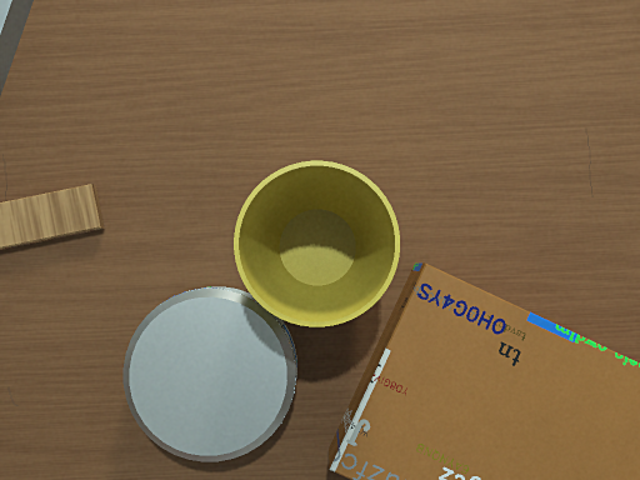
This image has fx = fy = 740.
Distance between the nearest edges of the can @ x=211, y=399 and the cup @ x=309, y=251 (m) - 0.012 m
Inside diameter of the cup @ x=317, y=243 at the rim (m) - 0.065 m
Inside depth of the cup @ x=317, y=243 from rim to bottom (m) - 0.086 m
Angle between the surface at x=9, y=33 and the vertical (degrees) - 0°
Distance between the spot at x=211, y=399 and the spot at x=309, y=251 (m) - 0.091 m
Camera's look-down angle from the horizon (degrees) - 88°
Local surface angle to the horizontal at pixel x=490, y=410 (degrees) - 0°
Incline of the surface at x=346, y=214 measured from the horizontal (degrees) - 76°
